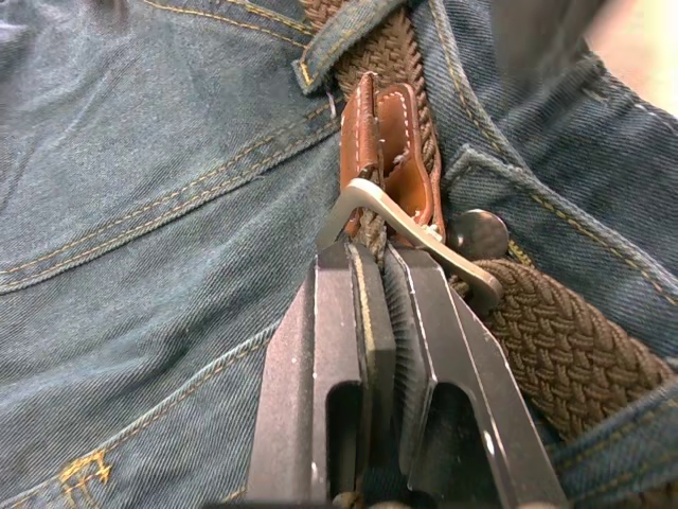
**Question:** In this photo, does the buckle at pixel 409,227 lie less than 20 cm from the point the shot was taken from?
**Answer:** Yes

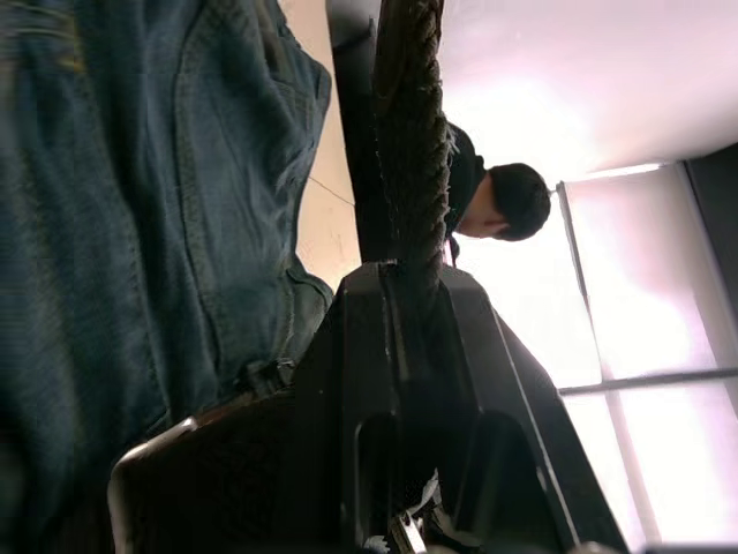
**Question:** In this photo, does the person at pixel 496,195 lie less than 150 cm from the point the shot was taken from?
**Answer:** Yes

